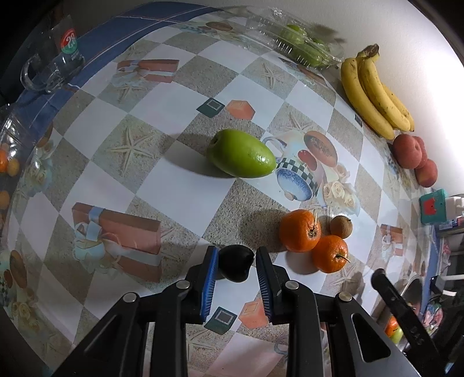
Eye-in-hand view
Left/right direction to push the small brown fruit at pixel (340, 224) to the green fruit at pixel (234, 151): left.
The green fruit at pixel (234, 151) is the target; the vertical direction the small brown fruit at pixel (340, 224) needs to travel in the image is up.
